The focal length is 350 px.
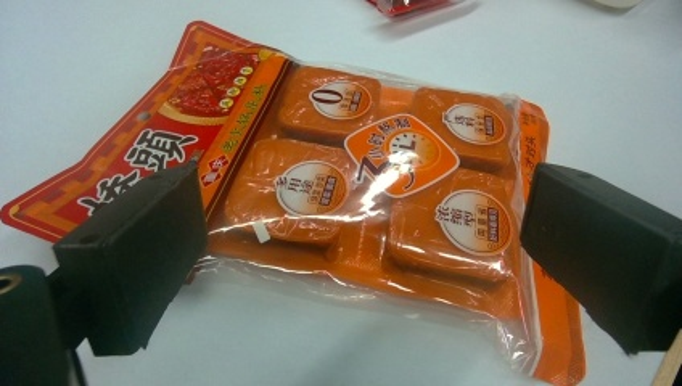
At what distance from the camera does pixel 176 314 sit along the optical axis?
153mm

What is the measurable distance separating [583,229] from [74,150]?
0.818 ft

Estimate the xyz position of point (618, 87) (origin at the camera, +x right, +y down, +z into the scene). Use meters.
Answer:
(0.215, -0.082, 0.269)

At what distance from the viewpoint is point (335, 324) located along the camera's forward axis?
0.509 ft

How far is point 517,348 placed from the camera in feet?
0.485

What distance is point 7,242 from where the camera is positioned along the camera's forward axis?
170 millimetres

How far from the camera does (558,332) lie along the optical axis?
0.150 m

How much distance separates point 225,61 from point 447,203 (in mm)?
184

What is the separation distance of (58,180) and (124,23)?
181 mm

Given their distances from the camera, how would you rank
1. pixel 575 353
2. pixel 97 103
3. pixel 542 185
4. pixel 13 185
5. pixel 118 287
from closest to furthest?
pixel 118 287 < pixel 542 185 < pixel 575 353 < pixel 13 185 < pixel 97 103

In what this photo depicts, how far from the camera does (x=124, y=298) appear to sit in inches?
2.45

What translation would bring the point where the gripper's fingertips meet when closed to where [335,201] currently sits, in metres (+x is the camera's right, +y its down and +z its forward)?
(-0.007, 0.009, 0.060)

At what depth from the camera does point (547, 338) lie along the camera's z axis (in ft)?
0.483

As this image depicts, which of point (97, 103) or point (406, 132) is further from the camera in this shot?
point (97, 103)

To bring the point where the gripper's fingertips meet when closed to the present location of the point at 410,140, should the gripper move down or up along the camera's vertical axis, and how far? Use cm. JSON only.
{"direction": "up", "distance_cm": 2.4}

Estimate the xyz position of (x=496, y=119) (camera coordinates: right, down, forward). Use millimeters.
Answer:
(92, -44, 206)

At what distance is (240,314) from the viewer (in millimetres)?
155

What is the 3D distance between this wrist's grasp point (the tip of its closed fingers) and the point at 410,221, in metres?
0.064

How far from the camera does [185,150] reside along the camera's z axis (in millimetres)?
197

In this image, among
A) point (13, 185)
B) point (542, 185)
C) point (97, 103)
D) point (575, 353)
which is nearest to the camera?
point (542, 185)

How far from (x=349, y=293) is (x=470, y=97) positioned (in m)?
0.144

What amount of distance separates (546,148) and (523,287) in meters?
0.105

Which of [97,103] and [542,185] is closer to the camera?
[542,185]

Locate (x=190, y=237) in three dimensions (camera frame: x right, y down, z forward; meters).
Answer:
(-0.036, 0.010, 0.083)

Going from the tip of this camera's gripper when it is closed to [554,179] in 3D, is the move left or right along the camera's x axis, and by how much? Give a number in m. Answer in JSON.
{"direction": "right", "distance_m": 0.044}

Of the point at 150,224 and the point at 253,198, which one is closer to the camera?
the point at 150,224
